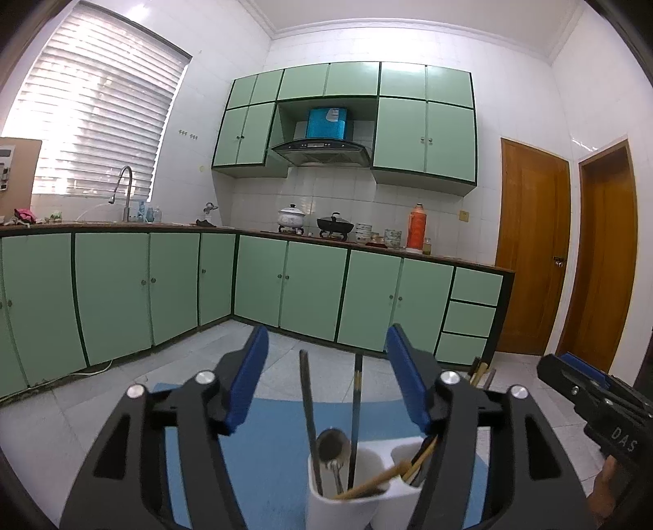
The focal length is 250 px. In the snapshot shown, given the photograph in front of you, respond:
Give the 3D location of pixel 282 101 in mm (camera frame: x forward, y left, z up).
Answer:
(1880, 414, 1504)

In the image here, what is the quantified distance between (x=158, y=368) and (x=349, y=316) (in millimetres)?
1317

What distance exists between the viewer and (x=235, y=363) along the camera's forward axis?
0.297ft

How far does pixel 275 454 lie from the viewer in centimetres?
29.5

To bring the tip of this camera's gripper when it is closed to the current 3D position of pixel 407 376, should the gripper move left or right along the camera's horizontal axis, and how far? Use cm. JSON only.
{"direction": "right", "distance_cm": 3.3}

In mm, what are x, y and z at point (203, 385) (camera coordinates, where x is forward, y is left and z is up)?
(74, 44, -42)

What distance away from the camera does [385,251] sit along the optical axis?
165.1cm

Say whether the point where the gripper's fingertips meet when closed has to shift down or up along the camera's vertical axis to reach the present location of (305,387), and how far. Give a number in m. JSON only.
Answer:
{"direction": "down", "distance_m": 0.060}

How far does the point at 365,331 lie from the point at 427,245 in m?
0.769

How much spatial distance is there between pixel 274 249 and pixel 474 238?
1.711 m

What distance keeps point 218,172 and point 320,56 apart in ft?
6.019

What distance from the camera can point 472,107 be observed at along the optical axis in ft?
4.637

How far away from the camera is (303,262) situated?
6.022 feet

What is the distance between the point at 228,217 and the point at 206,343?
4.914ft

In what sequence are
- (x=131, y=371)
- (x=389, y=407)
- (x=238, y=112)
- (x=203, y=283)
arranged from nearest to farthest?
(x=389, y=407)
(x=131, y=371)
(x=203, y=283)
(x=238, y=112)

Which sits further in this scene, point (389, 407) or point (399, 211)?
point (399, 211)

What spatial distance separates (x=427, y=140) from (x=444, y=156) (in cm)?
17.3

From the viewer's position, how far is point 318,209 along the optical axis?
234.1cm

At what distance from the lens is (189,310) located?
5.100 feet

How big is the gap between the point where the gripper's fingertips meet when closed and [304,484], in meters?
0.284

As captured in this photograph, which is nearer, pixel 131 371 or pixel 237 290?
pixel 131 371

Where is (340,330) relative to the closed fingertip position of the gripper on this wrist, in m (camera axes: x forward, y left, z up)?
(1.671, -0.085, -0.415)

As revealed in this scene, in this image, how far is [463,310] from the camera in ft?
5.002

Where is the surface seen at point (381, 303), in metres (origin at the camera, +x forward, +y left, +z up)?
(1.691, -0.362, -0.240)

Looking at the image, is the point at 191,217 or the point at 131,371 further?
the point at 191,217

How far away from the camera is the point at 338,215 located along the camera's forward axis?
1.977 m

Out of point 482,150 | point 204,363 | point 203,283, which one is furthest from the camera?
point 482,150
